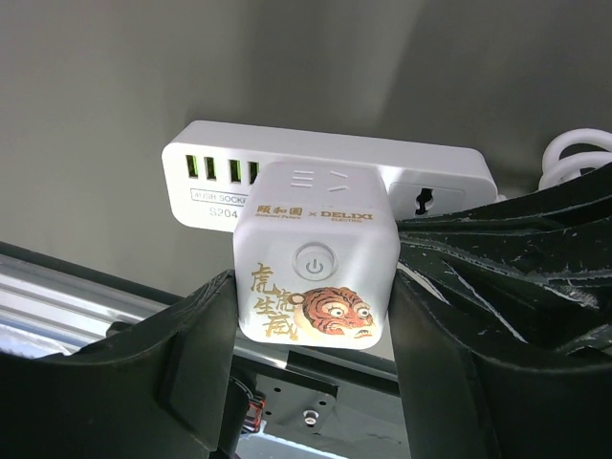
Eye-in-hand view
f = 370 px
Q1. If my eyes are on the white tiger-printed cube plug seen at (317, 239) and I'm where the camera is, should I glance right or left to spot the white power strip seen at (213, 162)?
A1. Left.

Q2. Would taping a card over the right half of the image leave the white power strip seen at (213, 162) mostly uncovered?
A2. Yes.

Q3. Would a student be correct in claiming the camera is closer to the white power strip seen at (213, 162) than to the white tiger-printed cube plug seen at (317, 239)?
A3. No.

